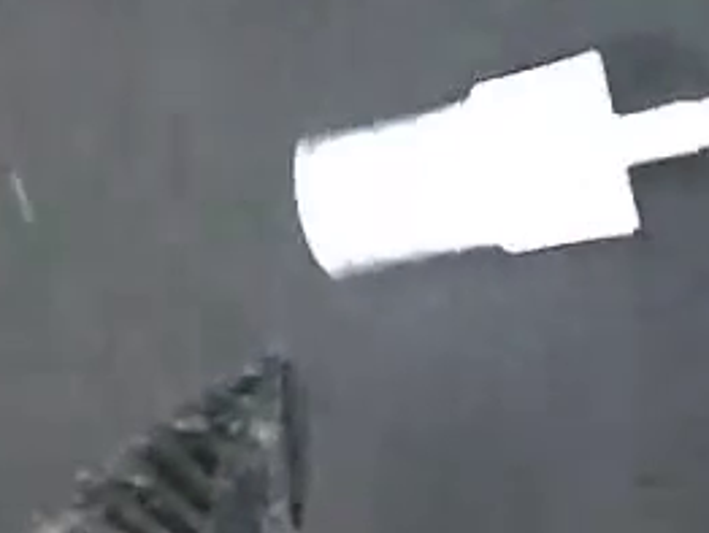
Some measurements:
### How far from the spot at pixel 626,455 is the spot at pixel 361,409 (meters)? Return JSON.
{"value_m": 0.042}

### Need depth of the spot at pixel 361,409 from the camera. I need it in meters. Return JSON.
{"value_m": 0.190}

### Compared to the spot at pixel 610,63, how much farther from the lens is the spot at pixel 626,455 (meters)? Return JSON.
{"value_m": 0.028}

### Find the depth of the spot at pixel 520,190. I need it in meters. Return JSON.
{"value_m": 0.172}

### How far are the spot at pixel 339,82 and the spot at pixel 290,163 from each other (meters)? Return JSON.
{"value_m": 0.014}

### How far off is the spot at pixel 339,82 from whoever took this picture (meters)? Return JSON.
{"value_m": 0.167}

